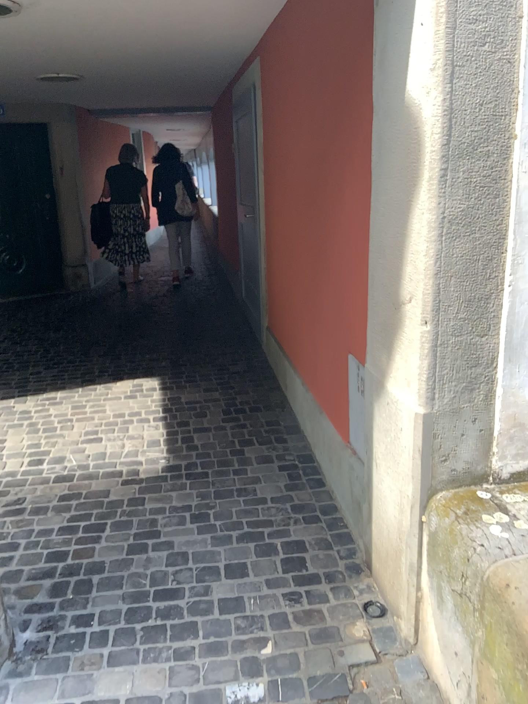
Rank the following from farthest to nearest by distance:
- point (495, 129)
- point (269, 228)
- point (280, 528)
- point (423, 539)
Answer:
point (269, 228)
point (280, 528)
point (423, 539)
point (495, 129)

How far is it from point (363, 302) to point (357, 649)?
3.71 ft

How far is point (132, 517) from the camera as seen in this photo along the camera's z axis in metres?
2.52

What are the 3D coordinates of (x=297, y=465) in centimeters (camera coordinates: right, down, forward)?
(17, 60, 294)

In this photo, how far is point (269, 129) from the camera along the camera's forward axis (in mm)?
3689

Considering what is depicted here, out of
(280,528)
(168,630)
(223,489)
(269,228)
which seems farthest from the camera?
(269,228)

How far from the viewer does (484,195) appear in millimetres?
1442

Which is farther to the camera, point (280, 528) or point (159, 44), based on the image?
point (159, 44)

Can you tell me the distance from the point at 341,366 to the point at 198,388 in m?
1.75

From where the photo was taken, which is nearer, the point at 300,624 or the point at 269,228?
the point at 300,624

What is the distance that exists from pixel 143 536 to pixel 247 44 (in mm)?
3102

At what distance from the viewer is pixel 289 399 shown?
3619 mm

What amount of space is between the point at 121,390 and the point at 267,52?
232 centimetres

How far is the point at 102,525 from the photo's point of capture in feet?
8.08

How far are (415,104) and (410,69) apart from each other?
9 cm

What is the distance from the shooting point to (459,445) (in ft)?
5.33

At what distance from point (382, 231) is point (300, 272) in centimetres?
140

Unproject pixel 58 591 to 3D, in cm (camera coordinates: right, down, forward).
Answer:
(-73, 88, 210)

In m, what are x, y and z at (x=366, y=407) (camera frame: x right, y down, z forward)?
(0.38, 0.23, 2.16)

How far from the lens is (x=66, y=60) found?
4035mm

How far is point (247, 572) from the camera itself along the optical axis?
2.18 meters

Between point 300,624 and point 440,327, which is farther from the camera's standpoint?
point 300,624

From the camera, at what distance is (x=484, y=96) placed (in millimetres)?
1376
